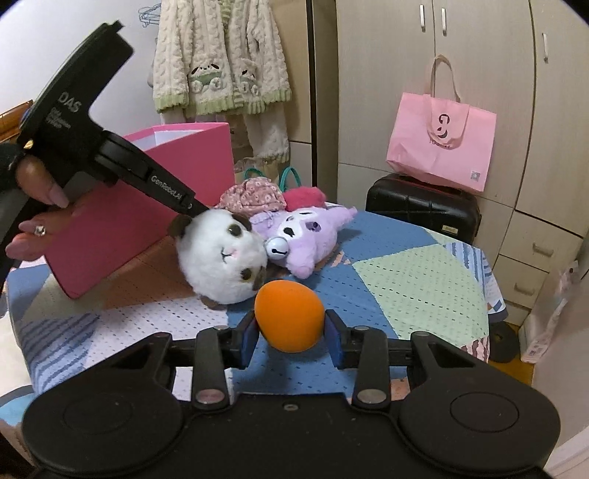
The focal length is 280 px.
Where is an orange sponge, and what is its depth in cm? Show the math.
Pixel: (289, 311)
Edges: (289, 280), (289, 352)
Apparent size = 352 - 280 = 72 px
Real size ≈ 3.5 cm
Depth = focal length · real size / apparent size = 280 · 3.5 / 72 = 13.6 cm
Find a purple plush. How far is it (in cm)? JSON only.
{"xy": [309, 230], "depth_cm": 24.7}
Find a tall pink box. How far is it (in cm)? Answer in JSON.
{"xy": [121, 221], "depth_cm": 25.2}
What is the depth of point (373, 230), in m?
0.310
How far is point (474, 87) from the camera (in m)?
0.590
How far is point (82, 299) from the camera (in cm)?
22.1
